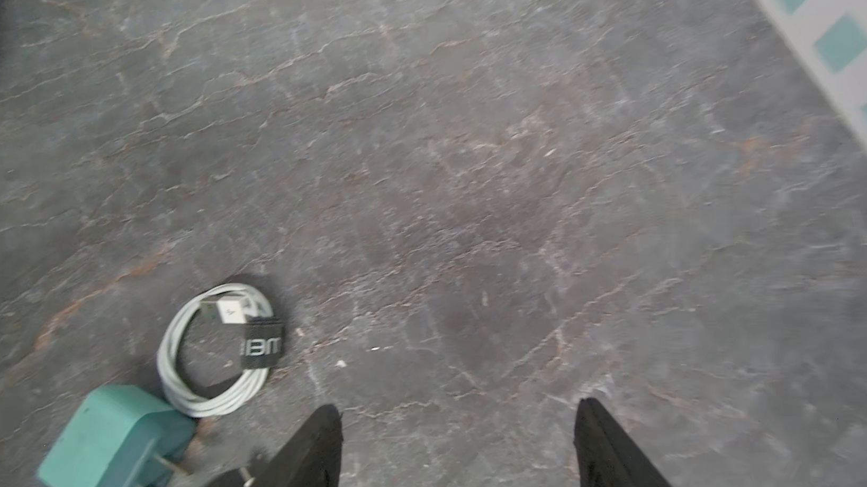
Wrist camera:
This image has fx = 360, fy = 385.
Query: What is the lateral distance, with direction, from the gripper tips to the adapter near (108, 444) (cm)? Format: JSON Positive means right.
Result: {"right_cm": -15.9}
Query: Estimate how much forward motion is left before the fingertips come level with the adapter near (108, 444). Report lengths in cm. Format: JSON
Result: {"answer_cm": 4.0}
